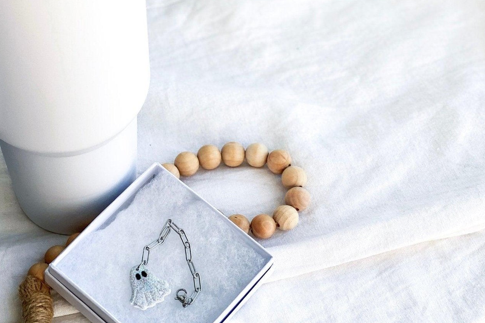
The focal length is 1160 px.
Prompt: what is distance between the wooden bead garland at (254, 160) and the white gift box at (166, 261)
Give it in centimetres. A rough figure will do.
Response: about 11 cm

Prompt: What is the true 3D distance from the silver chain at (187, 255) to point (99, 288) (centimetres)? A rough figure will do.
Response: about 6 cm

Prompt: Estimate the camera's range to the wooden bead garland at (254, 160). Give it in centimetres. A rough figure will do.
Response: about 74 cm

